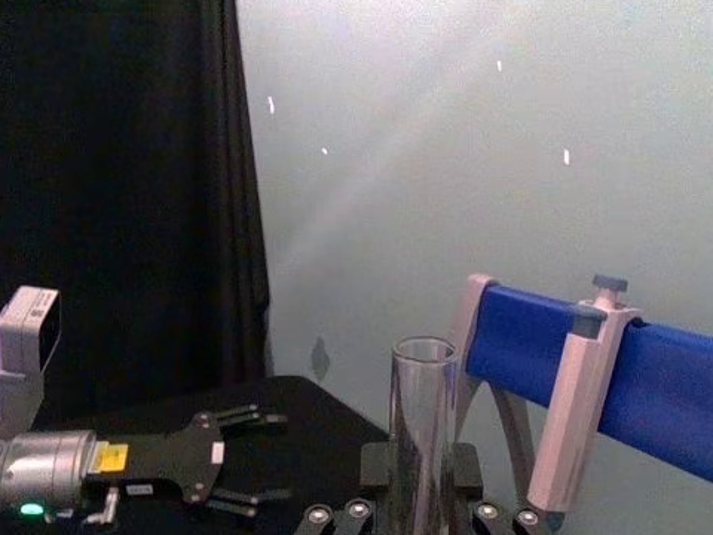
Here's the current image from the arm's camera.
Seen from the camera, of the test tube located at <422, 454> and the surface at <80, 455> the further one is the surface at <80, 455>.
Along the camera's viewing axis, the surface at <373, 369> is 81.0cm out.
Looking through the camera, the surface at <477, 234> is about 59.2cm away.
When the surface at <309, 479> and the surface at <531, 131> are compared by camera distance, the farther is the surface at <309, 479>.
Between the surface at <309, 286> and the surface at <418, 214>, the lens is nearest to the surface at <418, 214>.
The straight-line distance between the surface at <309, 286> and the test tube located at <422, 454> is 81.5cm.
